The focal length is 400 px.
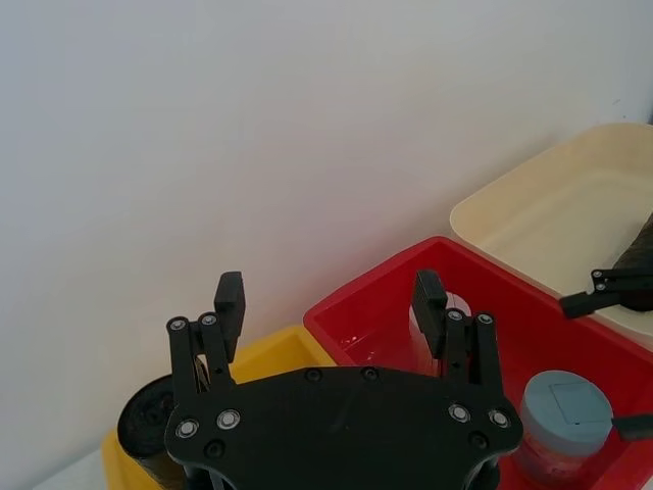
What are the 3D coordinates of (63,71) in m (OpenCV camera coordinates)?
(-0.168, -0.106, 0.253)

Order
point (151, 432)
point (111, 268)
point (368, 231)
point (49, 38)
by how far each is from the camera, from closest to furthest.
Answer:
point (151, 432), point (49, 38), point (111, 268), point (368, 231)

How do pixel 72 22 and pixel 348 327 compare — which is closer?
pixel 72 22

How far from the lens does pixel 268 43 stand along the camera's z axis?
31.1 cm

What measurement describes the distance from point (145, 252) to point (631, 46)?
714 mm

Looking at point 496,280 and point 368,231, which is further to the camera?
point 368,231

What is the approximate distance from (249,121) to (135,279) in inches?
6.26

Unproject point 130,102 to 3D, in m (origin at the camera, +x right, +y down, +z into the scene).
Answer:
(-0.139, -0.095, 0.279)

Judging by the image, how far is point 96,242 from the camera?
300 mm

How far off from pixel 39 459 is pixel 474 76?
0.559 m

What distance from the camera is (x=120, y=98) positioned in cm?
27.5

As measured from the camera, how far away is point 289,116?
348 millimetres

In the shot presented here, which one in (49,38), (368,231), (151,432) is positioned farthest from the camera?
(368,231)

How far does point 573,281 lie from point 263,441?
456mm

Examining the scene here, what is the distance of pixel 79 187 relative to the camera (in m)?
0.281

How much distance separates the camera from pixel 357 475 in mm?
89

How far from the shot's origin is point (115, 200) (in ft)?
0.976

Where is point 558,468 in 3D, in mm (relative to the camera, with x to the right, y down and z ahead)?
(148, 148, 256)

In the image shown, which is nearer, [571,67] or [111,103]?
[111,103]

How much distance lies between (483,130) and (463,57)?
100mm

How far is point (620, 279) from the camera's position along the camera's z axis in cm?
24.0

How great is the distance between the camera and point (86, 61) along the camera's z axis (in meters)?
0.257
